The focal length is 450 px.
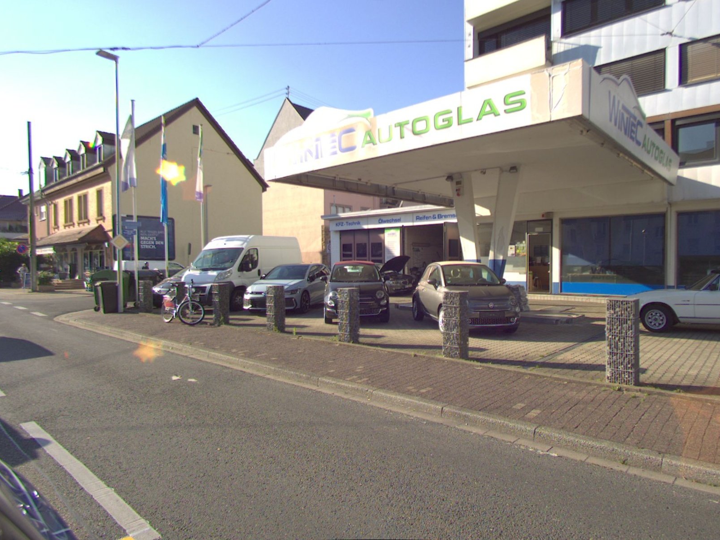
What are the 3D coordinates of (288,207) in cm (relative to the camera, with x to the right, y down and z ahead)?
(-707, -612, 4539)

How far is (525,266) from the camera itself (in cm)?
1739

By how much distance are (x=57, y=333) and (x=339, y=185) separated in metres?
8.29

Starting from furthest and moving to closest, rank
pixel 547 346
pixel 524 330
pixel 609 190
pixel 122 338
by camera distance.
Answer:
pixel 609 190
pixel 122 338
pixel 524 330
pixel 547 346

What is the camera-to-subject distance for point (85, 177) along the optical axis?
30.8m

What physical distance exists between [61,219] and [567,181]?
3756cm

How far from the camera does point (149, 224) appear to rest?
30.6 m

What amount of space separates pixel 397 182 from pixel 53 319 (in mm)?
12235

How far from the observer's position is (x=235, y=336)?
32.0 ft

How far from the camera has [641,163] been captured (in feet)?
38.3

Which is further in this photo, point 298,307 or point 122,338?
point 298,307

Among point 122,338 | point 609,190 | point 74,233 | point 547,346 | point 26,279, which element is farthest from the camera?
point 74,233

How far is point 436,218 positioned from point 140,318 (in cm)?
1296

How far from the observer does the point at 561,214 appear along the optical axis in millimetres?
16448

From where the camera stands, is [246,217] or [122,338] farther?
[246,217]

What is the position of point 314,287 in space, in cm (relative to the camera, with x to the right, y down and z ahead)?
(-140, 53, 1404)

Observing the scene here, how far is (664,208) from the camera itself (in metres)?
14.2

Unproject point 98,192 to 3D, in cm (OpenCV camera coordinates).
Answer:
(-1734, -500, 3074)

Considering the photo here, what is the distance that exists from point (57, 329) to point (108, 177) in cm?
1954

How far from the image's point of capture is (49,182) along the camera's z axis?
40.3 metres

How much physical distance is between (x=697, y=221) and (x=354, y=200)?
110 ft

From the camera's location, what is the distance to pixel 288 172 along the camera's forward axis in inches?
440
